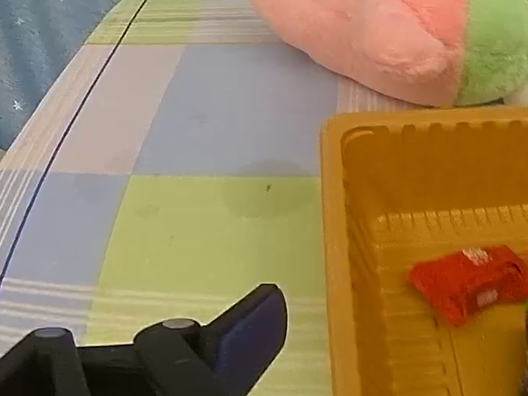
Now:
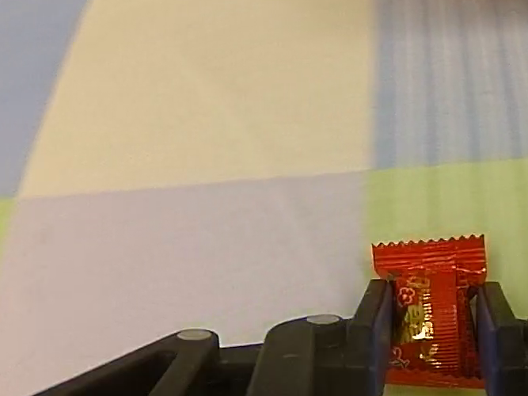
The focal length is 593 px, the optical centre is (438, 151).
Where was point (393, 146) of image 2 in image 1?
out of view
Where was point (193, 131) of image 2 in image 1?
out of view
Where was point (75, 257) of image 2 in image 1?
out of view
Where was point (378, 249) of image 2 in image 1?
out of view
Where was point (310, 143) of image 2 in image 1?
out of view
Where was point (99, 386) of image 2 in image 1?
on the gripper
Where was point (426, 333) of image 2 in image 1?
out of view
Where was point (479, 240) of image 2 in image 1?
out of view
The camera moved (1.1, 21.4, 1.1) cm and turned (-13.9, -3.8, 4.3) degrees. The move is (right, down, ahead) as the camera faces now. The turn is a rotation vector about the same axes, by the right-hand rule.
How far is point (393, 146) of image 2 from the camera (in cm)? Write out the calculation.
Same point in image 1: out of view, so can't triangulate
Depth ≈ 20.6 cm
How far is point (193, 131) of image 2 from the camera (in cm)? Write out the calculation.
Same point in image 1: out of view, so can't triangulate
Depth ≈ 21.1 cm
